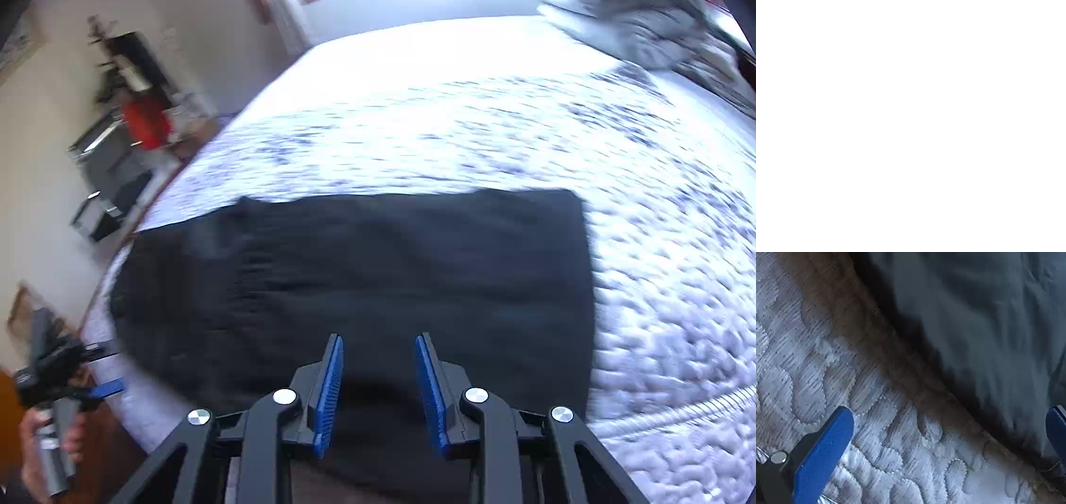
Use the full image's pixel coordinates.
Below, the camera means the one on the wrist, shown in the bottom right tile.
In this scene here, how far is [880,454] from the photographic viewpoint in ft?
0.494

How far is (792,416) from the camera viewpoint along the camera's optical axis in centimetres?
12.8

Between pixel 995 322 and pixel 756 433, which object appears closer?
pixel 756 433

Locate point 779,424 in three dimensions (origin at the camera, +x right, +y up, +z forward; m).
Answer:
(-0.079, -0.030, 0.124)

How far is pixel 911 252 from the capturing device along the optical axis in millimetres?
128

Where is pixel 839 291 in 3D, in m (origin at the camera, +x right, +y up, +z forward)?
(-0.050, 0.057, 0.148)

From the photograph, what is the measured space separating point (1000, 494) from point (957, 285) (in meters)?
0.190

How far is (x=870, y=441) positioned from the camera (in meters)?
0.149

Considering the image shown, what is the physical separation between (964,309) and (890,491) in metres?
0.135

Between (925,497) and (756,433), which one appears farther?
(925,497)

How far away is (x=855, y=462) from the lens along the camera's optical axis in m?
0.143

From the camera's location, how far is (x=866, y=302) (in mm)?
156

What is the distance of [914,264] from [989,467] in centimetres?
17.4

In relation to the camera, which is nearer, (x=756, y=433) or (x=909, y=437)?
(x=756, y=433)

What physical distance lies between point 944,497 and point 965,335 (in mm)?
125

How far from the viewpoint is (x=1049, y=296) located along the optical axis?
175 mm

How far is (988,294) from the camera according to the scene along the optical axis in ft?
0.503
